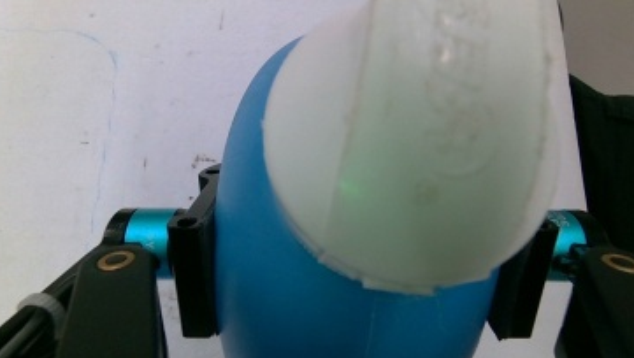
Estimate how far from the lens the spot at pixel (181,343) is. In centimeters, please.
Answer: approx. 20.6 centimeters
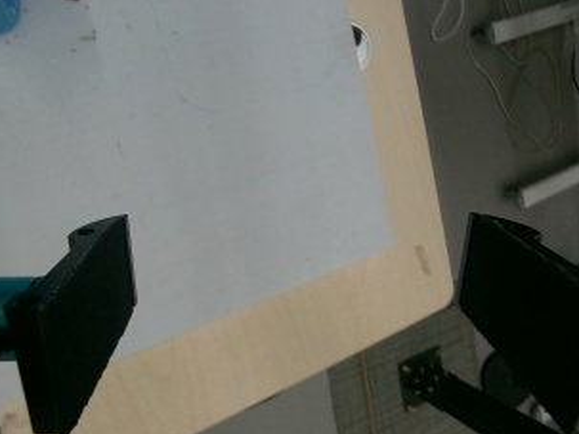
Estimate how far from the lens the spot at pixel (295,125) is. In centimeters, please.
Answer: approx. 42.7 centimeters
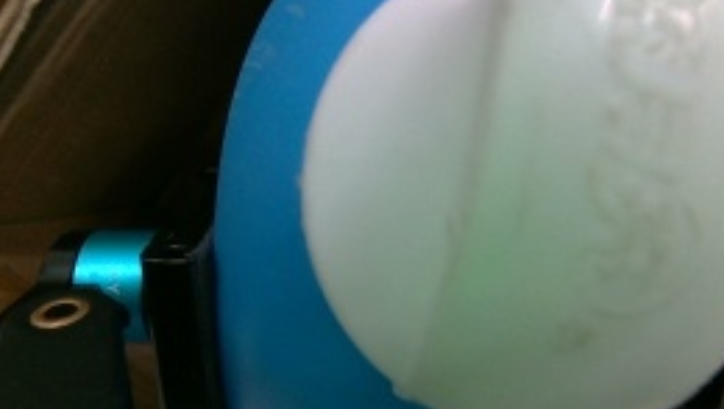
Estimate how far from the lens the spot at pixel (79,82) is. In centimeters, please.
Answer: approx. 13.5 centimeters
